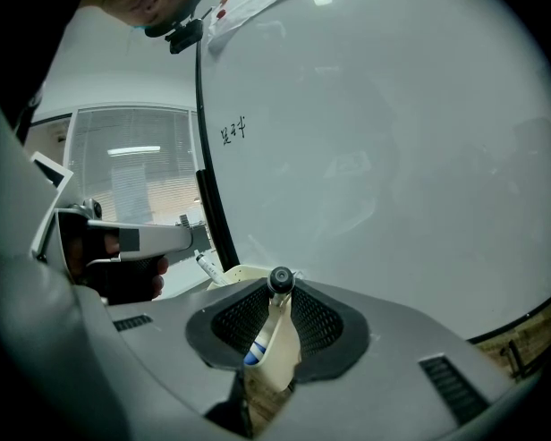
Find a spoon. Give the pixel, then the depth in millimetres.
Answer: not in this picture
Estimate the camera's range to the small scribble.
Answer: approx. 153 mm
Which is nearer to us in this shot, the spot at pixel (x=235, y=196) or the spot at pixel (x=335, y=141)?
Answer: the spot at pixel (x=335, y=141)
